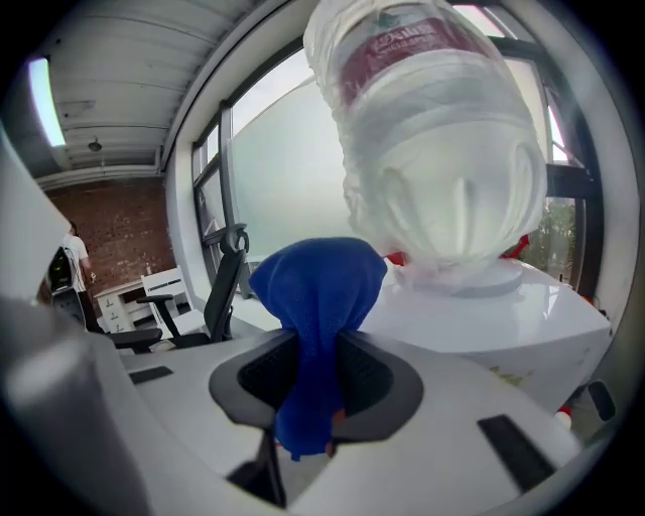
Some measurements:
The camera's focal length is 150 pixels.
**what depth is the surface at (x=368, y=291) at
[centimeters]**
10.5

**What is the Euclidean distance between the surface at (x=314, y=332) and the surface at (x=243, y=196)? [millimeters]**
1486

